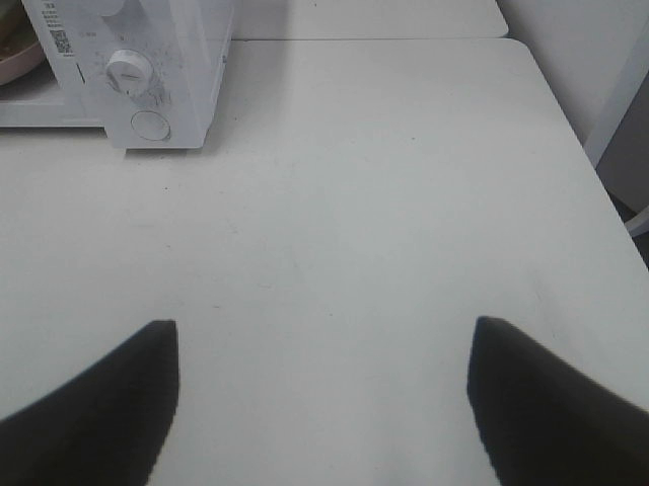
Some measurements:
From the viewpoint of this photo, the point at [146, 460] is 0.10 m away.
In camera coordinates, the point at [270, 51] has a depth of 0.67 m.
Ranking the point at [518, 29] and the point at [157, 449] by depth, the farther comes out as the point at [518, 29].
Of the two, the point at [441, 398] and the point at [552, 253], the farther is the point at [552, 253].
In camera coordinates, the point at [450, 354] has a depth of 0.37 m.
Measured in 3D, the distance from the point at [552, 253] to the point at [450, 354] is 0.14 m.
